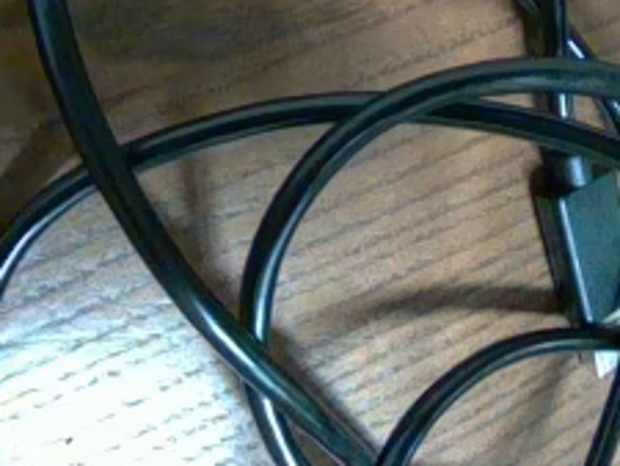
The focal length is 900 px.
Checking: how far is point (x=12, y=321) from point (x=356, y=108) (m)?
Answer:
around 0.057 metres
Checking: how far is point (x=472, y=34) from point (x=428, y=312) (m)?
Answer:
around 0.048 metres
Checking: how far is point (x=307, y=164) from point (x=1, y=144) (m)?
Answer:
around 0.041 metres
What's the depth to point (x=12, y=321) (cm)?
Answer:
around 12.6 centimetres
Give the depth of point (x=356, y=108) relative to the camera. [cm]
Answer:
around 13.3 centimetres
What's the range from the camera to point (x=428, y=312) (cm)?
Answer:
around 15.5 centimetres
